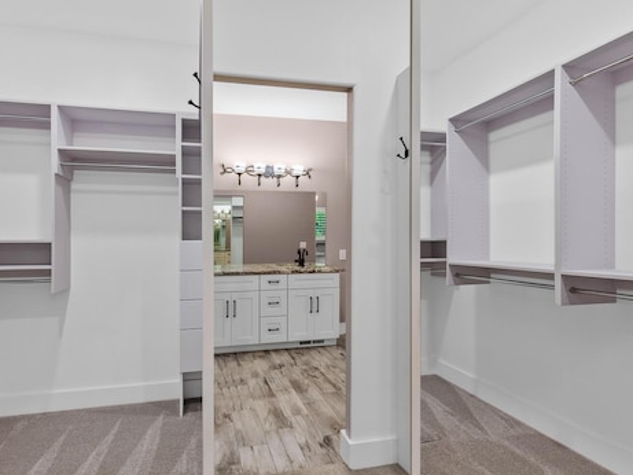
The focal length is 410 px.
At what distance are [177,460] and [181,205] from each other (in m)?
1.53

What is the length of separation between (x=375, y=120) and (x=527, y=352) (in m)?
1.70

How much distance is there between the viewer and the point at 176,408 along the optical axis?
2806 millimetres

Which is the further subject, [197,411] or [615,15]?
[197,411]

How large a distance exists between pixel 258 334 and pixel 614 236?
5.93 feet

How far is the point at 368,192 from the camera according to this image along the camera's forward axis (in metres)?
1.66

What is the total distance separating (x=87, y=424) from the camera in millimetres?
2525

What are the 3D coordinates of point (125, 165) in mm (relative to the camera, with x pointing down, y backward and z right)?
(-502, -2793, -1341)

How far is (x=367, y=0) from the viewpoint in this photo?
5.10 ft

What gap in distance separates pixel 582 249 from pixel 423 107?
111 centimetres

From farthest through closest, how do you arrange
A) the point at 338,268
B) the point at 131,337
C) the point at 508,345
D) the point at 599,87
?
the point at 131,337 → the point at 508,345 → the point at 599,87 → the point at 338,268

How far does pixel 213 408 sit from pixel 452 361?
1466mm

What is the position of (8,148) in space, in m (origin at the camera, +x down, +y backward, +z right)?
(-0.59, -2.62, -2.06)

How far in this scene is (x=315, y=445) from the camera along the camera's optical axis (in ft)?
5.92

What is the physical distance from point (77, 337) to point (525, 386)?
2952mm

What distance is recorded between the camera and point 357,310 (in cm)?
185

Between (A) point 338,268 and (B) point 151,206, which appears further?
(B) point 151,206

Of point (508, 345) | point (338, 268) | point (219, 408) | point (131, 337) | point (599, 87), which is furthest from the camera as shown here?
point (131, 337)

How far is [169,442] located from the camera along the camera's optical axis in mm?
2333

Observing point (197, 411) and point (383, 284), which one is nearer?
point (383, 284)

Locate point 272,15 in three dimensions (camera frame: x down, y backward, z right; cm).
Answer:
(-76, -142, -16)

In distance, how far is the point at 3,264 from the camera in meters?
2.58

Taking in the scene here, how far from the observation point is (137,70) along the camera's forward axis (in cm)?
291
